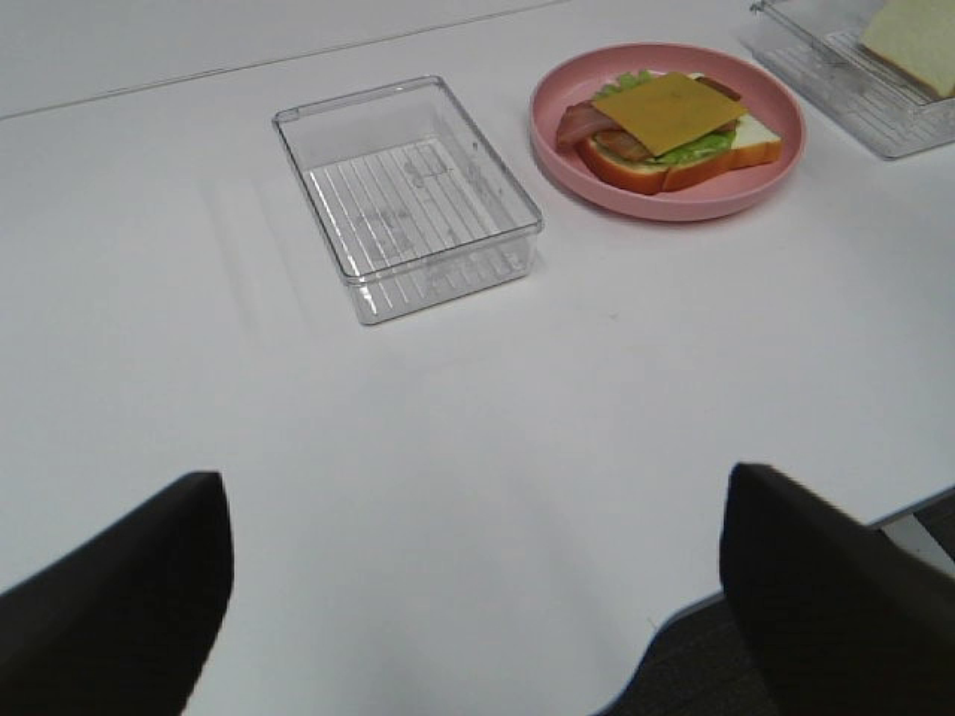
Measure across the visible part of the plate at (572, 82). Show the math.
Physical size ≈ 20.5 cm
Opposite edges: (531, 118), (802, 145)
Size in pixels = sqrt((802 - 531)^2 + (145 - 118)^2) = 272 px
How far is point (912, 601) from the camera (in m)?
0.078
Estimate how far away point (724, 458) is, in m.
0.409
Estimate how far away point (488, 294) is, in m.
0.492
